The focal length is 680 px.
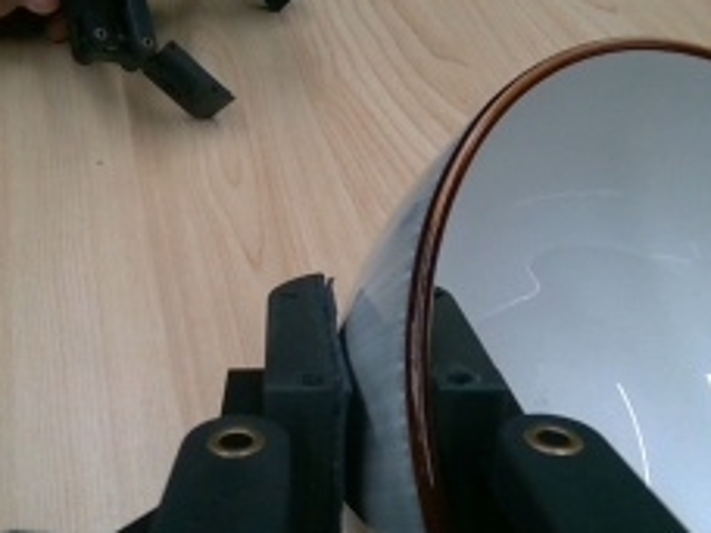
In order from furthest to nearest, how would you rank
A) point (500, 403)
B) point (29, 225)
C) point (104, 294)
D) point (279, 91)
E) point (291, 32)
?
1. point (291, 32)
2. point (279, 91)
3. point (29, 225)
4. point (104, 294)
5. point (500, 403)

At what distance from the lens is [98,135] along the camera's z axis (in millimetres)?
326

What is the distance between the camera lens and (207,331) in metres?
0.264

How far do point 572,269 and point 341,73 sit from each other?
9.85 inches

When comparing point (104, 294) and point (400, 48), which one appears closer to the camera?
point (104, 294)

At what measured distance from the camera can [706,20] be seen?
38.4cm

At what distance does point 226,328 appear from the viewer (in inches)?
10.43

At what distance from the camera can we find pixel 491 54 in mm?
366

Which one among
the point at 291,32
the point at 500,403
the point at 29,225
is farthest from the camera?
the point at 291,32

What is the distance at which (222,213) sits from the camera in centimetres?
30.0

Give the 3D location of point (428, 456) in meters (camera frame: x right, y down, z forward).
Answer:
(0.007, 0.019, 0.068)

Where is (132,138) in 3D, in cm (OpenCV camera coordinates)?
(-10.9, -6.2, 32.5)

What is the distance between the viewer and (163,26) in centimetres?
37.9

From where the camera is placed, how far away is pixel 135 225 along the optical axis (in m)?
0.294

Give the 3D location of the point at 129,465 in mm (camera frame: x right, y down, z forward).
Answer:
(-80, 70, 231)

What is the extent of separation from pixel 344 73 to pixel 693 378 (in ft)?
0.858

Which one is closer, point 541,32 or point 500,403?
point 500,403

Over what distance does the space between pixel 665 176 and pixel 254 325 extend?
17.6cm

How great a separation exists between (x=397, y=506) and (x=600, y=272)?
8.0 cm

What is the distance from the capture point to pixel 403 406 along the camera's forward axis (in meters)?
0.071

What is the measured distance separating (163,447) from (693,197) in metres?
0.186

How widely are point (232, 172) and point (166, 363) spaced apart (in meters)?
0.101

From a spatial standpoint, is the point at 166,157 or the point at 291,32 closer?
the point at 166,157
